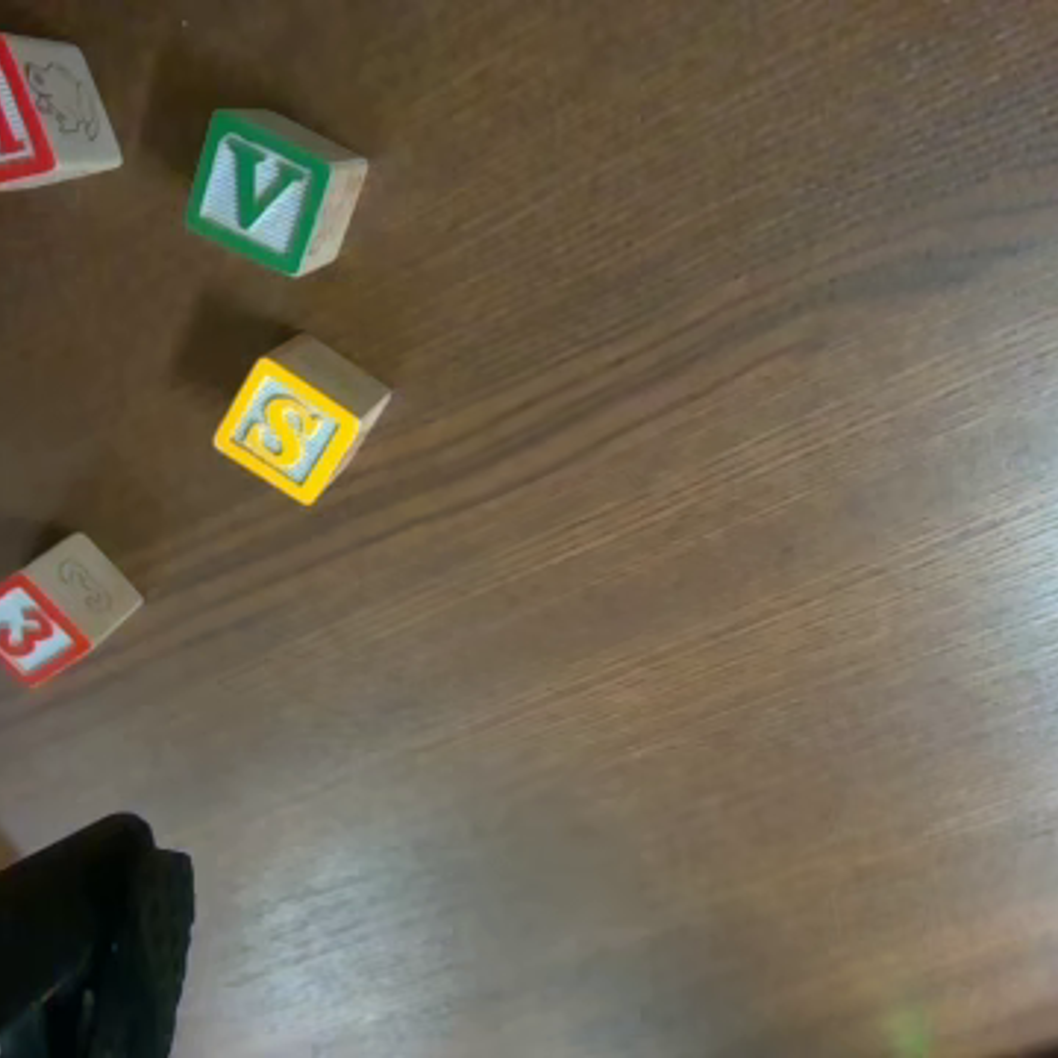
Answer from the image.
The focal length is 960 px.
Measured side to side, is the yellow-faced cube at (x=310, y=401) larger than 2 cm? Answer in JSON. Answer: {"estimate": true}
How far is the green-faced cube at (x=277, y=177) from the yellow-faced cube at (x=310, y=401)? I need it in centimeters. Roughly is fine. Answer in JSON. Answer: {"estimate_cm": 5}
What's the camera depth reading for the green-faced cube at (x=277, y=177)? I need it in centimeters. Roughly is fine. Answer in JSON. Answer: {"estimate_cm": 23}
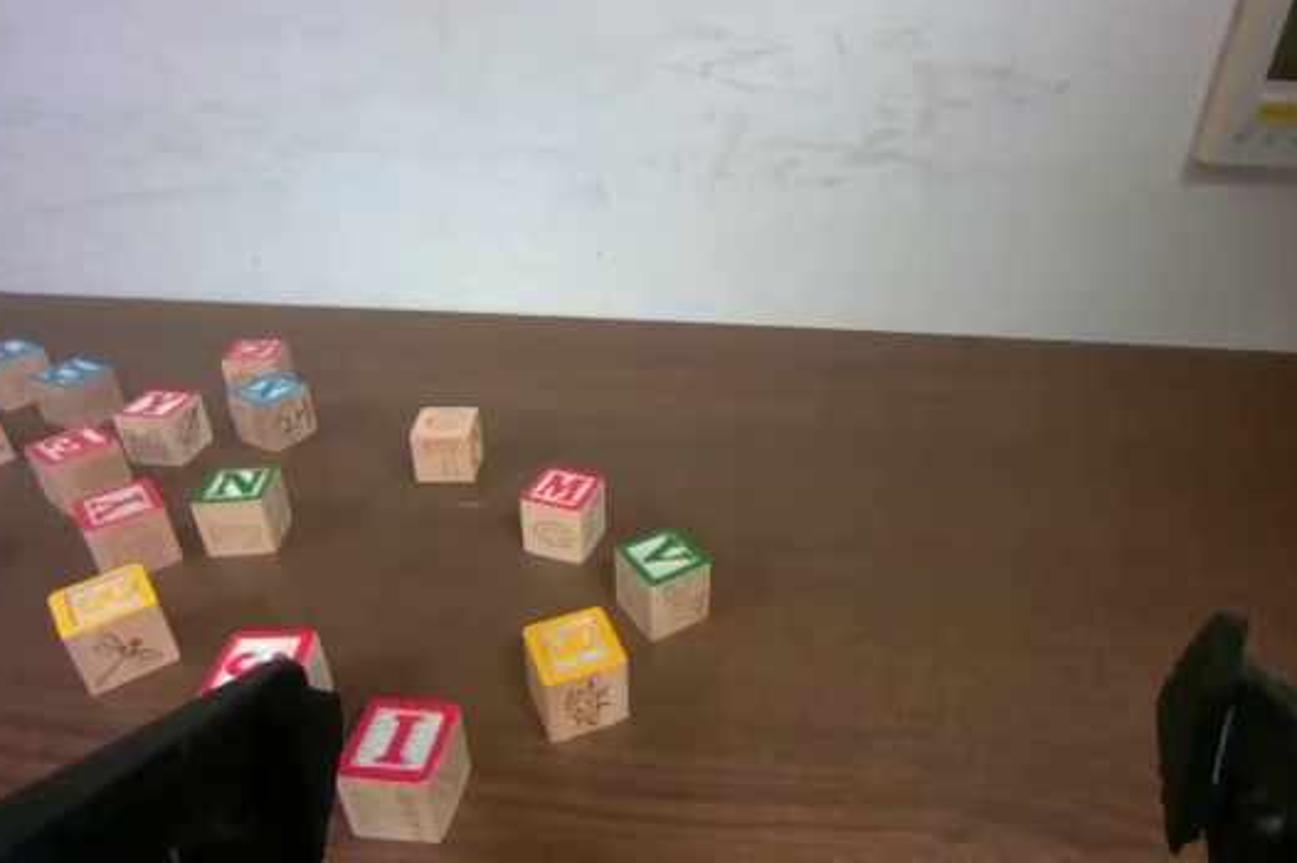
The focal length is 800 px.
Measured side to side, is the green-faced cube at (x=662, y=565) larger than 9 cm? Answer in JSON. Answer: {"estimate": false}
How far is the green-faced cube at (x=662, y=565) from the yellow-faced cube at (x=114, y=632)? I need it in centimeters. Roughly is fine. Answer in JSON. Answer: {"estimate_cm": 20}
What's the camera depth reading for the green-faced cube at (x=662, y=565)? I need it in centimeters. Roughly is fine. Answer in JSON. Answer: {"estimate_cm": 33}
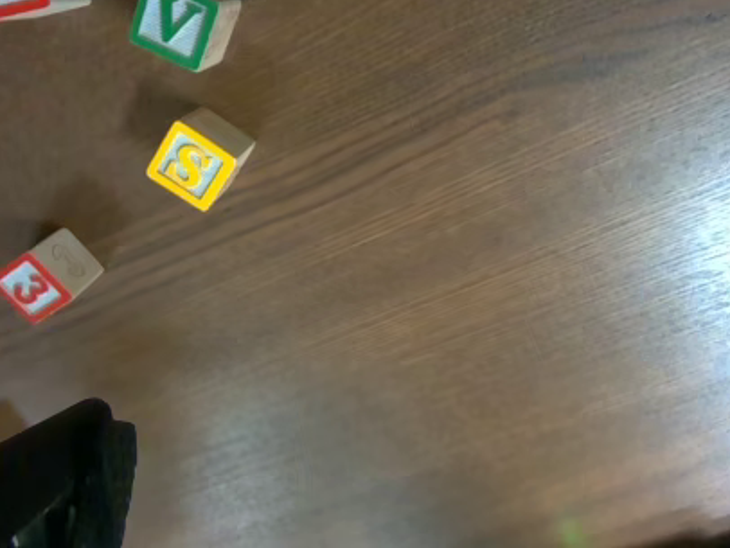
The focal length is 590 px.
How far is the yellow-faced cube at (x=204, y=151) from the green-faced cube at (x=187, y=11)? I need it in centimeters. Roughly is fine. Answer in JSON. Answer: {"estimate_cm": 6}
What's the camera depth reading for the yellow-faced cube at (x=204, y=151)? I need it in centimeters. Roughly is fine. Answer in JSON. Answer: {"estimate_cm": 25}
